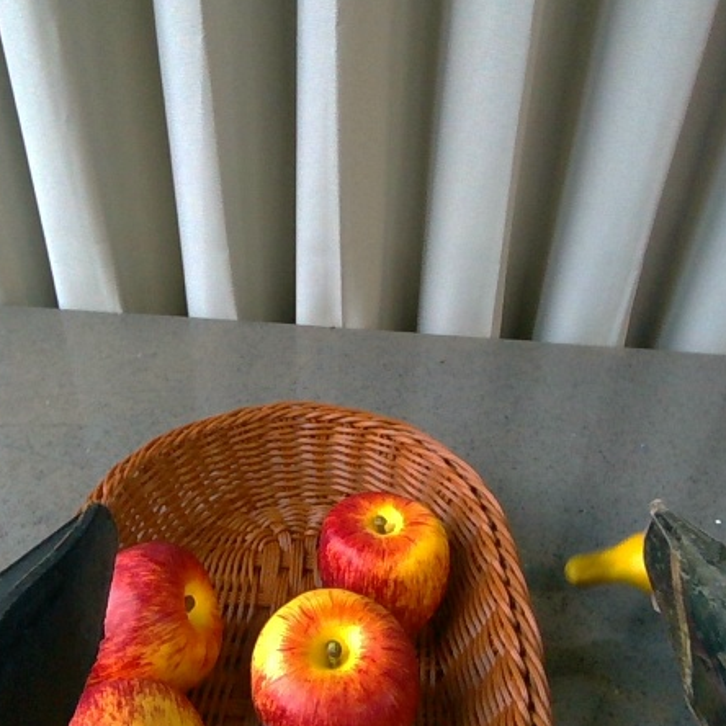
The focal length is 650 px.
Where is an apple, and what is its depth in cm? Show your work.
Location: (336, 679)
Endpoints: (252, 681), (419, 681)
Apparent span = 419 − 252 = 167 px
Physical span ≈ 6.9 cm
Distance = focal length × physical span ÷ apparent span = 650 × 6.9 ÷ 167 = 26.9 cm
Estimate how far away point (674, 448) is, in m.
0.521
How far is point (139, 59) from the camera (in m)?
0.600
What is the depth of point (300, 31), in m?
0.526
